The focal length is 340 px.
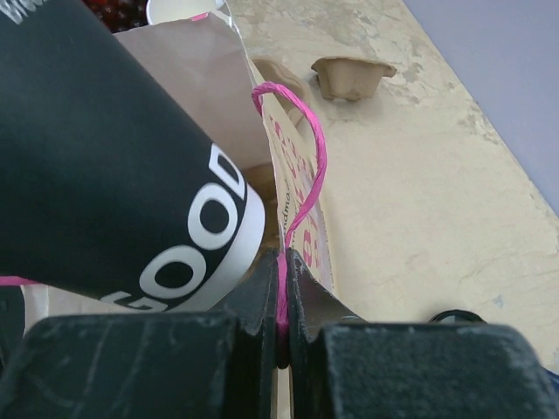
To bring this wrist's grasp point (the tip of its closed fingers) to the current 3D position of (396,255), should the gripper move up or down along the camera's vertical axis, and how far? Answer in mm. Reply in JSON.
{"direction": "down", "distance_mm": 37}

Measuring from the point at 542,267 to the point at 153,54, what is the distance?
57.4 cm

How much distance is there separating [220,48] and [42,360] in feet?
0.721

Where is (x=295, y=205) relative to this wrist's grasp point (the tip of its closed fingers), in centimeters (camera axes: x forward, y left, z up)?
(1.7, -0.6, 2.2)

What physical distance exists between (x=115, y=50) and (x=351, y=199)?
419 millimetres

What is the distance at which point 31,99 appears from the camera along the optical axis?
66 millimetres

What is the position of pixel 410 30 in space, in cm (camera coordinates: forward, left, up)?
(59.9, -21.9, 32.6)

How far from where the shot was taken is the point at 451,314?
433 mm

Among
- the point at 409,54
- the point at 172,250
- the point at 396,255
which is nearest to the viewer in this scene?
the point at 172,250

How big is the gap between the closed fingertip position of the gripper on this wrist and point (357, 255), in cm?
32.5

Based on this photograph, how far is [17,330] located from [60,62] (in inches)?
16.24

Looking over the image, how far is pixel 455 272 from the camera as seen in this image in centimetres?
47.5

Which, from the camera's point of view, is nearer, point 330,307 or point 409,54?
point 330,307

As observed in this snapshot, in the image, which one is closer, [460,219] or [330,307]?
[330,307]

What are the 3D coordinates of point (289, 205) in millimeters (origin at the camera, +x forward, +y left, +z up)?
(157, -1, 4)

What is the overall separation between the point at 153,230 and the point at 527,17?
0.699 meters

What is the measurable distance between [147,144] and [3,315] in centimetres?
40.9

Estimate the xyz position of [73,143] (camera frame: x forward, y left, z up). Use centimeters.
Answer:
(7.3, 4.6, 1.5)

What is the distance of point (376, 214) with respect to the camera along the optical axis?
481mm

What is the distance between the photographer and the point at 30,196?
0.234 feet

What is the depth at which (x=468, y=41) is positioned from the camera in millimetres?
544

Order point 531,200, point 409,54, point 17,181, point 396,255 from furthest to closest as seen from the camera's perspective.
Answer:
point 409,54, point 531,200, point 396,255, point 17,181

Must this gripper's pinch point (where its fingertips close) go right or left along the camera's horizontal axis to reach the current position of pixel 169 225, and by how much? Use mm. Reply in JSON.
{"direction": "left", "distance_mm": 31}

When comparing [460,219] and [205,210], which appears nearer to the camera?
[205,210]

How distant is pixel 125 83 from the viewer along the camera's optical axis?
83 millimetres

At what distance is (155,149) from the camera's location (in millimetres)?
89

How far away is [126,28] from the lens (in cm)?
43.6
